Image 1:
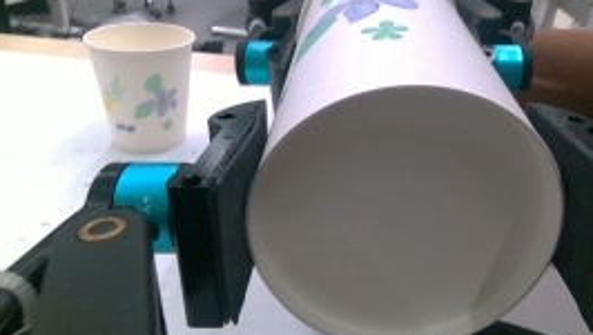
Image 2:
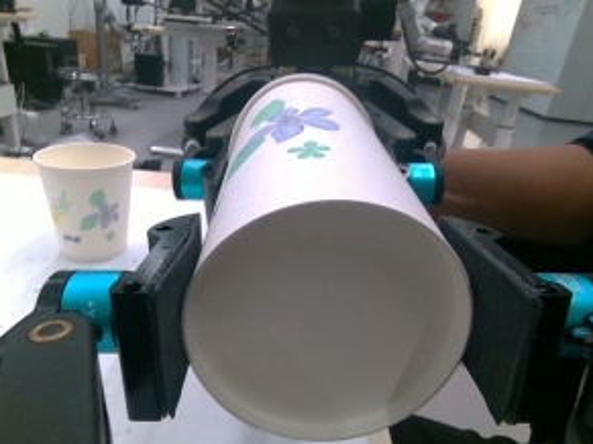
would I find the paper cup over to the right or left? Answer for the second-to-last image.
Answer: Left
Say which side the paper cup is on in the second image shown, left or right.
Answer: Left
